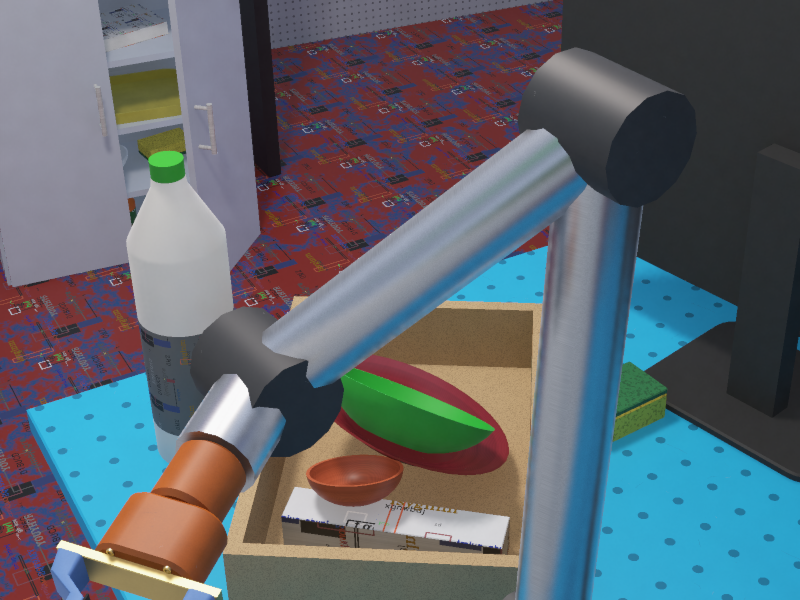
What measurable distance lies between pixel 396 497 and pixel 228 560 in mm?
209

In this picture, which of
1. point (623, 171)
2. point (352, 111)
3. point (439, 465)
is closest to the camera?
point (623, 171)

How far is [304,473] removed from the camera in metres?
1.335

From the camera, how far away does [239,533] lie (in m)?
1.163

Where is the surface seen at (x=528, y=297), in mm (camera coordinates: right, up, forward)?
(144, 3, 1582)

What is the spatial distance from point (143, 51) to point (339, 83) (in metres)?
0.977

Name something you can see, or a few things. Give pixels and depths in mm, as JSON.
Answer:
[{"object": "bowl", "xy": [355, 475], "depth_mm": 1267}]

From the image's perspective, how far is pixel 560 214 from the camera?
78.0 centimetres

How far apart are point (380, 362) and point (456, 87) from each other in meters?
2.352

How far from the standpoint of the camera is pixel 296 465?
52.95 inches

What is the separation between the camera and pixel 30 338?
107.94 inches

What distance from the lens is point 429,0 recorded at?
397.9cm

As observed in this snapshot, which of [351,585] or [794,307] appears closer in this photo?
[351,585]

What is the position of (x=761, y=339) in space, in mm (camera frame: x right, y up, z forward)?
(345, -38, 1346)

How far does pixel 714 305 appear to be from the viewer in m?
1.559

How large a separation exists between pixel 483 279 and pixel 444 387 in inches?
10.27

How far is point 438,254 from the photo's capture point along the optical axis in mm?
785

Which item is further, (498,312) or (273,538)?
(498,312)
